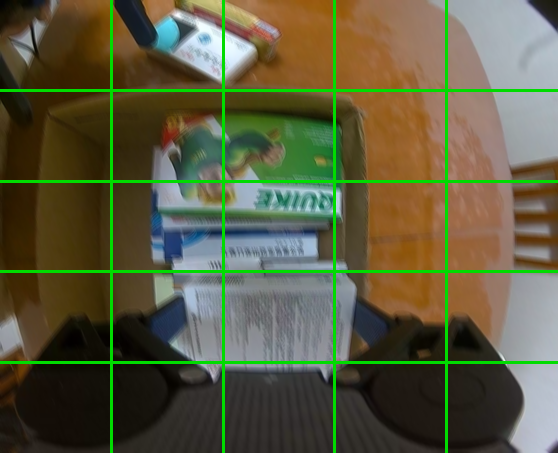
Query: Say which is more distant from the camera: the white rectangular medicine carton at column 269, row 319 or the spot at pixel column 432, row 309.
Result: the spot at pixel column 432, row 309
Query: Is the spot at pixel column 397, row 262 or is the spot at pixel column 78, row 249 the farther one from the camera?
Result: the spot at pixel column 397, row 262
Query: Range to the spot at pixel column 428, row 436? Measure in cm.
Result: ~3.1 centimetres
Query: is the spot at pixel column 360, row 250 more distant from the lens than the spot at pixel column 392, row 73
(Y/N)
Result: N
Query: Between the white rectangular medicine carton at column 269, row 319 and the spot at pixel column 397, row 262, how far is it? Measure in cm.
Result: ~21.5 centimetres
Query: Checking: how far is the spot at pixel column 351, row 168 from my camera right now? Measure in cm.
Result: ~17.1 centimetres
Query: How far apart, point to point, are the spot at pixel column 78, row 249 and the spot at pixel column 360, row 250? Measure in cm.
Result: ~22.3 centimetres
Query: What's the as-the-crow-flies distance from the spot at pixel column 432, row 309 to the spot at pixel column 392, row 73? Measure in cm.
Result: ~32.9 centimetres
